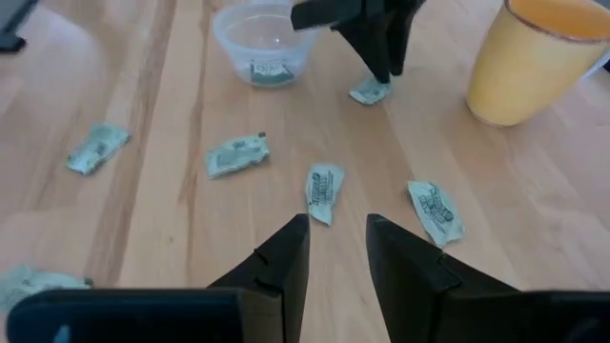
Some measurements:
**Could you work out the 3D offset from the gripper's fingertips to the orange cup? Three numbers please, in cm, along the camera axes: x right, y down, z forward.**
(17.1, -12.0, 12.1)

